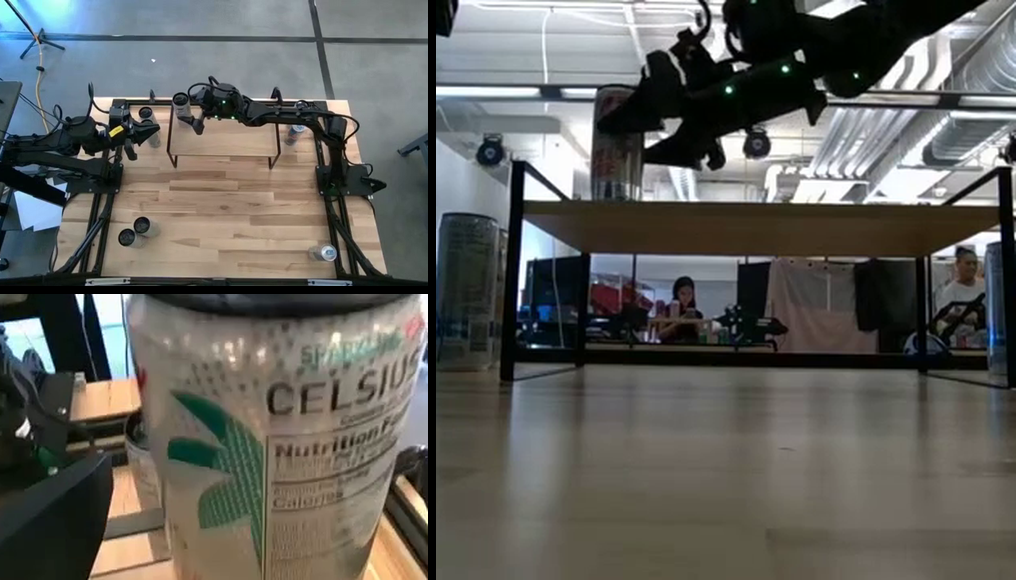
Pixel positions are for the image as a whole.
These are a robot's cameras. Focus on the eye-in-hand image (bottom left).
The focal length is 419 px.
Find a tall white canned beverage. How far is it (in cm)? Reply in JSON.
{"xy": [269, 427], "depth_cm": 6.7}
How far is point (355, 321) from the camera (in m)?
0.063
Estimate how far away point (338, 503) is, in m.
0.080
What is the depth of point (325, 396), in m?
0.065
